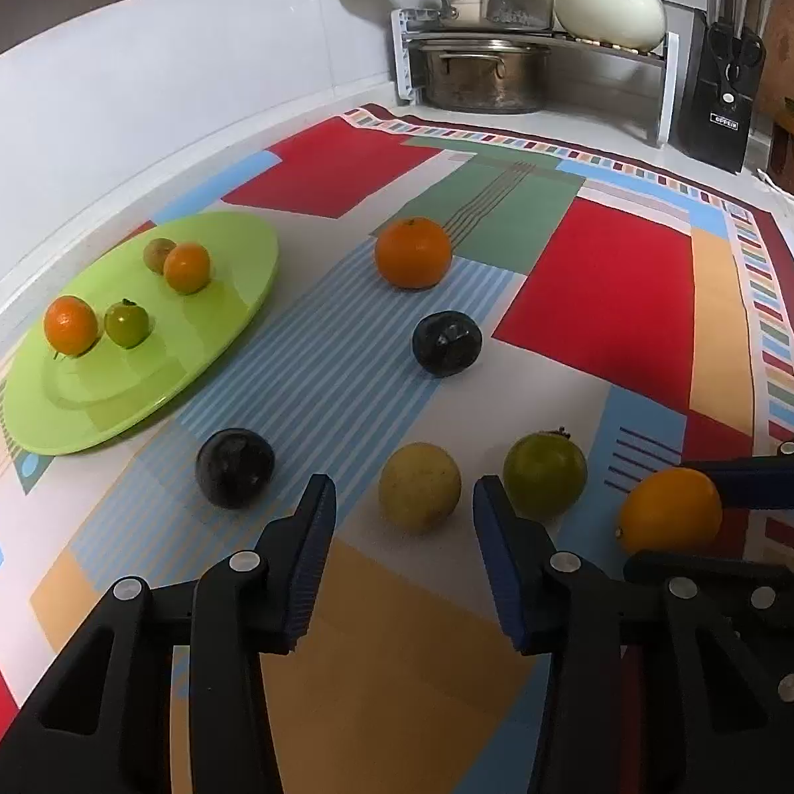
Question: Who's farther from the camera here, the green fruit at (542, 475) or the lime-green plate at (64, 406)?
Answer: Looks like the lime-green plate.

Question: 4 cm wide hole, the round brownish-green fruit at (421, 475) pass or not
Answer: Yep

